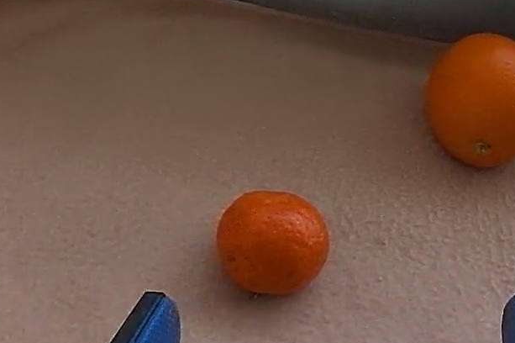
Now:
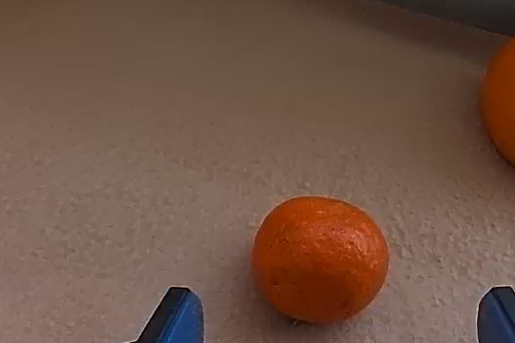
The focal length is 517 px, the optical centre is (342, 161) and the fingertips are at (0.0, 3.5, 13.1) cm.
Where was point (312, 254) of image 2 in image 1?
[259, 233]
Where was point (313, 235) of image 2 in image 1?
[260, 218]
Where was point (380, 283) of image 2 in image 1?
[322, 259]
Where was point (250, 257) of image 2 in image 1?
[215, 243]
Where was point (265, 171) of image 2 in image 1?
[230, 176]
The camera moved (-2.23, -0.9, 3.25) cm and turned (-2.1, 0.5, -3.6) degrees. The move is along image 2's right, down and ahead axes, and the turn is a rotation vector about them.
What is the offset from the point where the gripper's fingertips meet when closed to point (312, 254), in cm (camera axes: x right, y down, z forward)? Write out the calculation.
Match in image 1: (259, 233)
Lens distortion: small
Without the rotation = (259, 233) rotated by (2.1, -0.5, 3.6) degrees = (251, 208)
Disparity in x = 251 - 312 = -61 px
Pixels from centre = 251 - 342 = -91 px
Depth = (focal length × move right - pixels from centre × move ahead) / disparity = (517 × (-2.23) - (-91) × 3.25) / (-61) = (-1152.91 - (-295.75)) / (-61) = -857.16 / (-61) = 14.1 cm
Right of the camera = (x - centre x) × depth / focal length = (312 - 342) × 14.1 / 517 = -0.8 cm
Down from the camera = (y - centre y) × depth / focal length = (254 - 161) × 14.1 / 517 = 2.5 cm
From the fingertips = (right, down, depth) - fingertips = (-0.8, 2.5, 14.1) - (0.0, 3.5, 13.1) = (-0.8, -1.0, 1.0) cm
Between the fingers? maybe
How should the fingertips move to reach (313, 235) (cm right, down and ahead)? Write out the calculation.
Match in image 1: (260, 218)
Lens distortion: small
Without the rotation = (260, 218) rotated by (2.1, -0.5, 3.6) degrees = (253, 194)
Disparity in x = 253 - 313 = -60 px
Pixels from centre = 253 - 342 = -89 px
Depth = (focal length × move right - pixels from centre × move ahead) / disparity = (517 × (-2.23) - (-89) × 3.25) / (-60) = (-1152.91 - (-289.25)) / (-60) = -863.66 / (-60) = 14.4 cm
Right of the camera = (x - centre x) × depth / focal length = (313 - 342) × 14.4 / 517 = -0.8 cm
Down from the camera = (y - centre y) × depth / focal length = (235 - 161) × 14.4 / 517 = 2.1 cm
From the fingertips = (right, down, depth) - fingertips = (-0.8, 2.1, 14.4) - (0.0, 3.5, 13.1) = (-0.8, -1.4, 1.3) cm
Between the fingers? no
